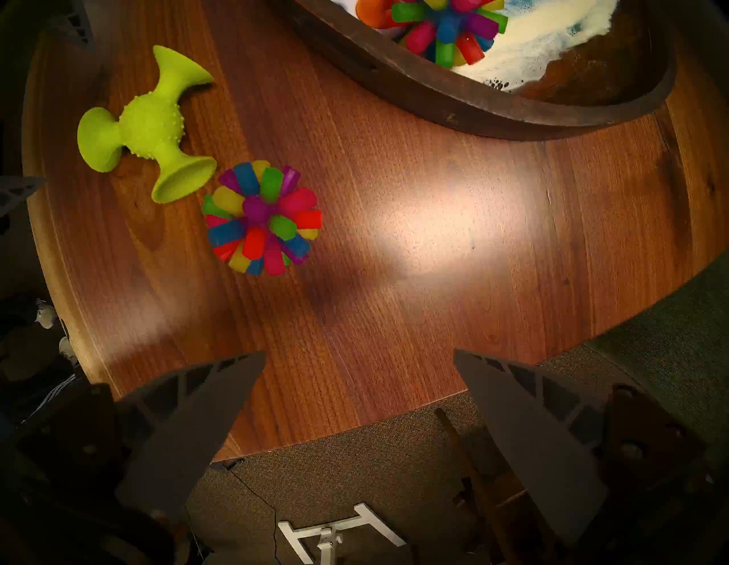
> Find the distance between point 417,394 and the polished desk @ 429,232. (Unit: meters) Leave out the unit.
0.146
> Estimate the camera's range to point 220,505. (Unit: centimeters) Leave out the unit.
124.1
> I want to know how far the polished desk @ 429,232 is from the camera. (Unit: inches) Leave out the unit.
8.6
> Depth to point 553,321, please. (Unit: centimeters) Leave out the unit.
23.6
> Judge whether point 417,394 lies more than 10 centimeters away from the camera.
Yep.
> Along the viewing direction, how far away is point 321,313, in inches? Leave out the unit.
9.0
